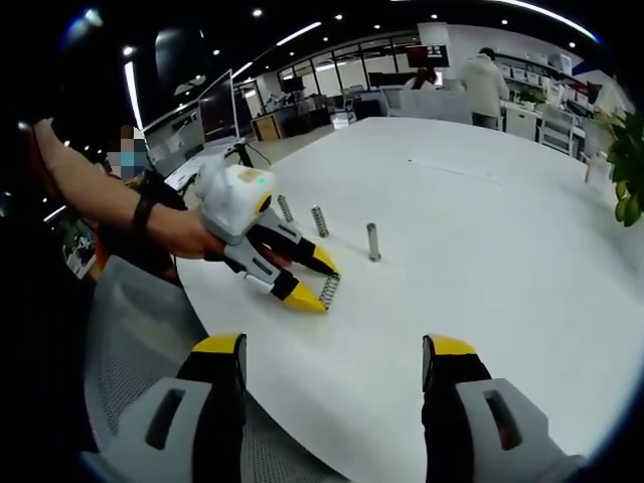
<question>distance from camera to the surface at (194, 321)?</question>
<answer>315 millimetres.</answer>
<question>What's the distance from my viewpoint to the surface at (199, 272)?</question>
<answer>374 millimetres.</answer>
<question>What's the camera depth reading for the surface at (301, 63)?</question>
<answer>4400 millimetres.</answer>
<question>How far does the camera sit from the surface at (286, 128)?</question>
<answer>4498 millimetres.</answer>
